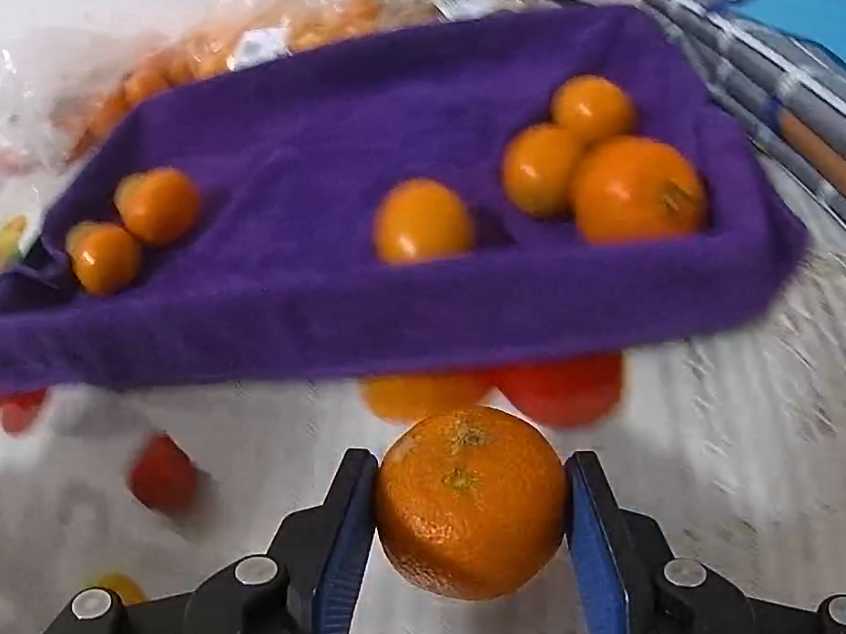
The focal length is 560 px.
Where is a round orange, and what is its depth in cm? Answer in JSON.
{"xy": [472, 510], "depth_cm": 9.8}
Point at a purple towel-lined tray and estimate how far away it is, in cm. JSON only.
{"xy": [370, 324], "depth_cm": 16.4}
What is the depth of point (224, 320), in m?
0.17
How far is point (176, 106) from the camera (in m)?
0.31
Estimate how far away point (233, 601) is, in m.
0.07
